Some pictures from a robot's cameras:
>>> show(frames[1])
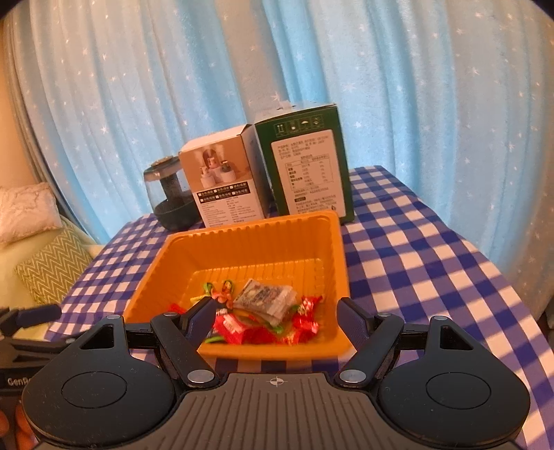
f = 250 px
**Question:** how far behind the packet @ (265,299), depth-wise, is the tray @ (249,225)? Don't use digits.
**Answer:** three inches

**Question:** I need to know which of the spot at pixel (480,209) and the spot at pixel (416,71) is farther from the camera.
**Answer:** the spot at pixel (480,209)

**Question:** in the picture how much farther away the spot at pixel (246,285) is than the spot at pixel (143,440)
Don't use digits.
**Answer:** twelve inches

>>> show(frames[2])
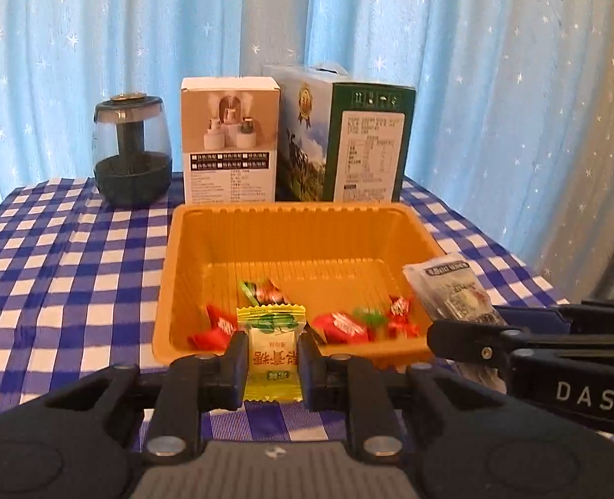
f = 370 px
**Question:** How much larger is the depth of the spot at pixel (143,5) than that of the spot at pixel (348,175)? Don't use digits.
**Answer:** four inches

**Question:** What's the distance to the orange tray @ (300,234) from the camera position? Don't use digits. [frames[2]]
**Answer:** seventeen inches

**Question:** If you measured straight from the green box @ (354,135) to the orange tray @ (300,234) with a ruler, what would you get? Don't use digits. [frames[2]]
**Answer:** six inches

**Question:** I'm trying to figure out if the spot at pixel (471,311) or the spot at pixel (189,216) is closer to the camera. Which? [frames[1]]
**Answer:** the spot at pixel (471,311)

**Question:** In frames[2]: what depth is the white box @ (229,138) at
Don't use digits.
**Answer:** nineteen inches

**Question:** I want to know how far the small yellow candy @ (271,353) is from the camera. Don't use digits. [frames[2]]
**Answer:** six inches

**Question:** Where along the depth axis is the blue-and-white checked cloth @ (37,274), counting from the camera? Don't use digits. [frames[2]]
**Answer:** fourteen inches

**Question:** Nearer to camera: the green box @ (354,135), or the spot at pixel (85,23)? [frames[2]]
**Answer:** the green box @ (354,135)

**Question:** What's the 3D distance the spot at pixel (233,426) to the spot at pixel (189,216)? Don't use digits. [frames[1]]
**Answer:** twenty-three inches

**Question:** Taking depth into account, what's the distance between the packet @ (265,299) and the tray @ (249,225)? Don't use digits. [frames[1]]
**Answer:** five inches

